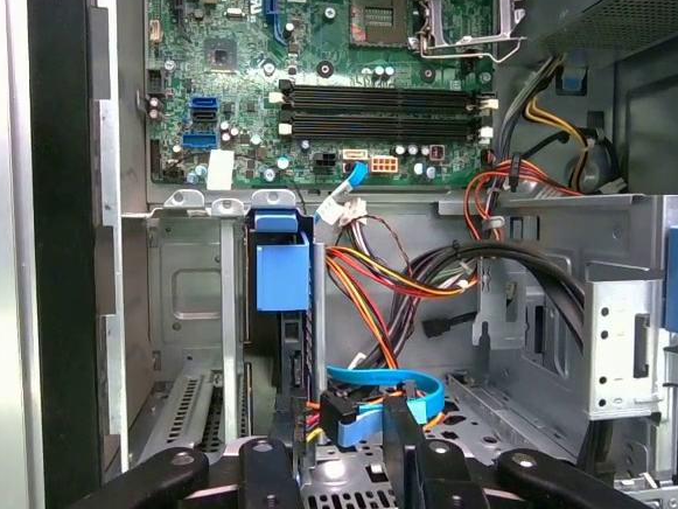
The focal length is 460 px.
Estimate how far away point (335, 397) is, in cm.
15.6
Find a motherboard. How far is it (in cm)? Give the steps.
Location: (286, 65)
Endpoints: (148, 68), (491, 68)
Apparent size = 491 − 148 = 343 px
True size ≈ 24.0 cm
Depth = focal length × true size / apparent size = 460 × 24.0 / 343 = 32.2 cm
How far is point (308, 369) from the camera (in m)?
0.195
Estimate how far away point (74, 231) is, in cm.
15.6
